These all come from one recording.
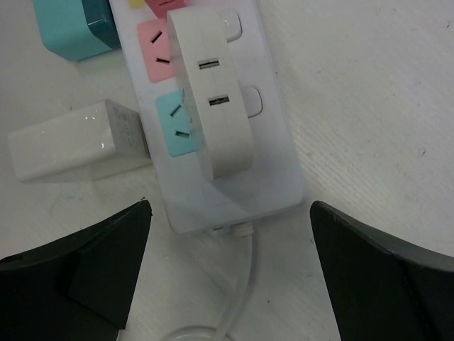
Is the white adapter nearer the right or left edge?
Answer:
left
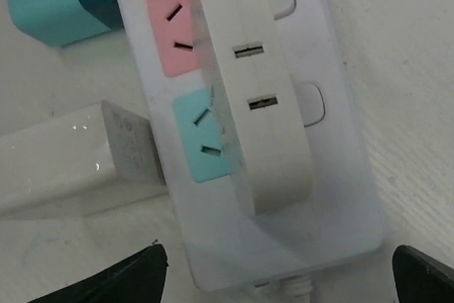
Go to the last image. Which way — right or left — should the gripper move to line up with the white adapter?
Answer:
left
